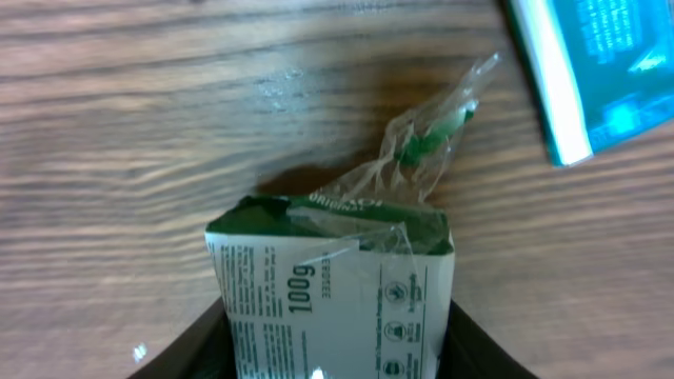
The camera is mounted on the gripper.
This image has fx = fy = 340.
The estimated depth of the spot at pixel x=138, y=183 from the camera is 107 mm.
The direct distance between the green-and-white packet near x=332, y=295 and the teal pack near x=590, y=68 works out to 80 mm.
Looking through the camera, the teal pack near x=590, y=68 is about 80 mm away.
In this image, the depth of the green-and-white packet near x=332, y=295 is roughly 74 mm.
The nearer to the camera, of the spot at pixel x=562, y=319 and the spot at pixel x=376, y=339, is the spot at pixel x=376, y=339.
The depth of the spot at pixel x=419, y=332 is 73 mm.
